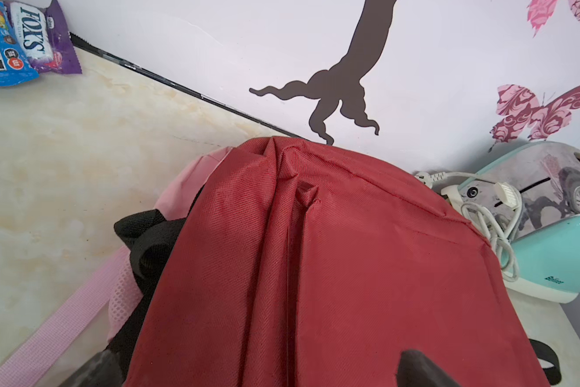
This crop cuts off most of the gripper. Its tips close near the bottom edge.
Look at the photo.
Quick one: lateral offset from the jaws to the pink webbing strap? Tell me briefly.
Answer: From here, 16.3 cm left.
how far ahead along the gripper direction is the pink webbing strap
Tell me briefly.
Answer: About 7.7 cm.
